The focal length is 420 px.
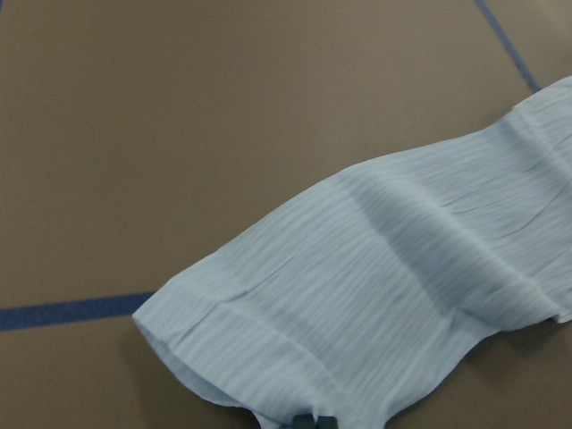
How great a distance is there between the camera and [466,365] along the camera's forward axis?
210mm

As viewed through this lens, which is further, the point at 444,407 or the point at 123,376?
the point at 444,407

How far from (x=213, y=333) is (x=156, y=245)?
55 mm

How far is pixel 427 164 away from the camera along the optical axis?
10.82 inches

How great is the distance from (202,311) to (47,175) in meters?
0.11

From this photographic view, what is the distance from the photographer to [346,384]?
0.19m

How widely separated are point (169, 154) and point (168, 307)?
0.09 metres

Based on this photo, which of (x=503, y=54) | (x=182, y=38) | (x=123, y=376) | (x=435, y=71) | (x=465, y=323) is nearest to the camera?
(x=123, y=376)

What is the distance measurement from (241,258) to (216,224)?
0.02 m

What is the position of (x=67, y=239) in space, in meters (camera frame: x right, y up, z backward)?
(-0.107, -0.011, -0.203)

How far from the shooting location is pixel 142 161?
9.20 inches

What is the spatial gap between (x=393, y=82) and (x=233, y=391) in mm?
242

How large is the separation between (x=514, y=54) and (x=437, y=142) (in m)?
0.15

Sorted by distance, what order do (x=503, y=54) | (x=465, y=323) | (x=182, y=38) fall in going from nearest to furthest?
(x=465, y=323) < (x=182, y=38) < (x=503, y=54)

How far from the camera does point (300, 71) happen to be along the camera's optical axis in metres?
0.30

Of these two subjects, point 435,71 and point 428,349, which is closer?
point 428,349

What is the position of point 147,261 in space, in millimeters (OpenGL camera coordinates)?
(-68, -22, -205)

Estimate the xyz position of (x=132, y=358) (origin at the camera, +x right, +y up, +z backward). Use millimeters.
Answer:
(-67, -62, -182)

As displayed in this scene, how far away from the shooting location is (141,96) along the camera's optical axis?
257mm

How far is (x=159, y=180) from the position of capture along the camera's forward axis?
0.23m

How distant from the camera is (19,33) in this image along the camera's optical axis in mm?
263

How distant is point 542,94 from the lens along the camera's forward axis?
0.34 metres

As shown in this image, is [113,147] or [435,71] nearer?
[113,147]
